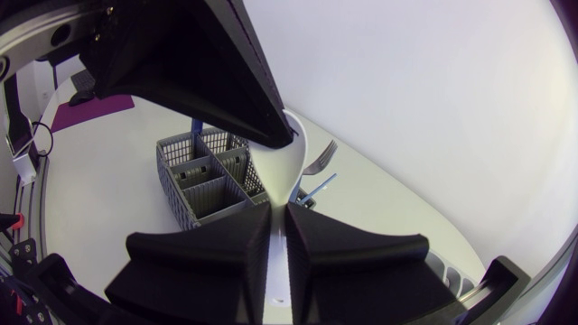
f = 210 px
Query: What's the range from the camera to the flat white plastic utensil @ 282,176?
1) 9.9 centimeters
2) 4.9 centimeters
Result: 1)
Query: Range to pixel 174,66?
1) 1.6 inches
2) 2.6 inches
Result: 2)
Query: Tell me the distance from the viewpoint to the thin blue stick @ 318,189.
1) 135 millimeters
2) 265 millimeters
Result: 2)
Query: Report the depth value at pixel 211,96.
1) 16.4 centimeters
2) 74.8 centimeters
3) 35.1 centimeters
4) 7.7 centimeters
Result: 4)
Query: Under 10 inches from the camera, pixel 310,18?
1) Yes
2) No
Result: 2)
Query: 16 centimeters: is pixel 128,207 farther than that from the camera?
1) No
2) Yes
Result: 2)
